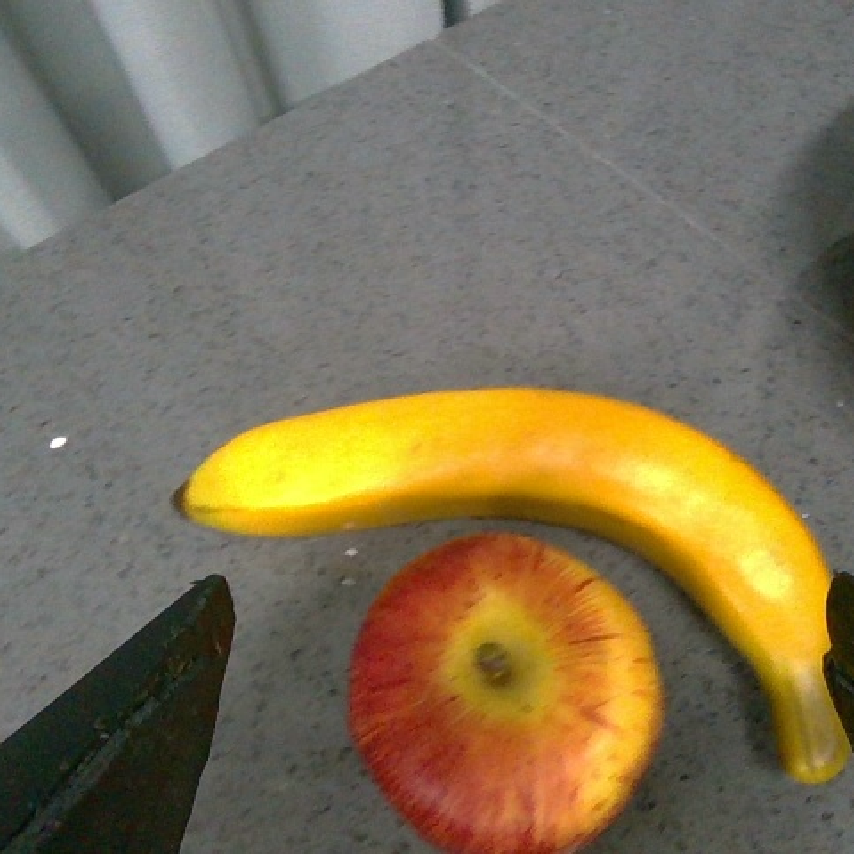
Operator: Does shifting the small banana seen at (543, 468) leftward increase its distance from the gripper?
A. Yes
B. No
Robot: B. No
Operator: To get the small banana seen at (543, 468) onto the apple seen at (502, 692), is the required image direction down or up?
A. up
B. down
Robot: B. down
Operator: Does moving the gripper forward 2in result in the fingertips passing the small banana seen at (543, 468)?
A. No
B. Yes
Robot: A. No
